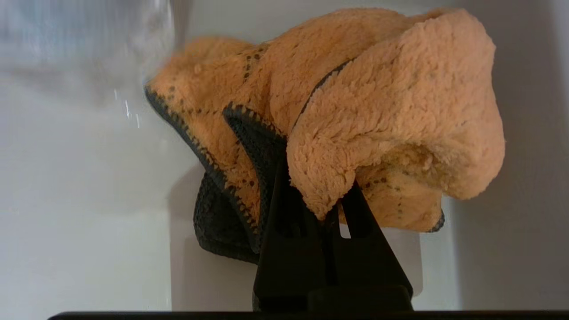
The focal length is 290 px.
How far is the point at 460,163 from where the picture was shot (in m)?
0.080

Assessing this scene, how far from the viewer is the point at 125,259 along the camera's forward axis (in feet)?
0.430

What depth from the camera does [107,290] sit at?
12.8 centimetres

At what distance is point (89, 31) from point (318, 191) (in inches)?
4.63

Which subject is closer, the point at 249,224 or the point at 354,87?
the point at 354,87

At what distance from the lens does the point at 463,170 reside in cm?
8.1

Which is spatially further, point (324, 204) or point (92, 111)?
point (92, 111)

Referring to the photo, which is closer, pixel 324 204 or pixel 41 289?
pixel 324 204

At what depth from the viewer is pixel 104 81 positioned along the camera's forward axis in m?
0.142

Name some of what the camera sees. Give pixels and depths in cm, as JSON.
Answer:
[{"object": "towel", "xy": [391, 111], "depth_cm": 7.5}]

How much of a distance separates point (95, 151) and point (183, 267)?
6.9 cm

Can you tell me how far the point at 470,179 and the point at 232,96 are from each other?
0.083 metres

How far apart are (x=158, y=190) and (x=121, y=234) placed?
0.025 meters

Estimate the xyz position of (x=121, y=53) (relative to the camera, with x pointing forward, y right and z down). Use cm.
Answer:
(14.2, -8.1, -5.5)

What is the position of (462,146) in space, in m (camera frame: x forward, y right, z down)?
(0.077, 0.047, -0.005)

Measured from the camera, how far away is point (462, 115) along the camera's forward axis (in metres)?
0.074

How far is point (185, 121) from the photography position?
0.109 metres

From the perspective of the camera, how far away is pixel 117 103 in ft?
0.463
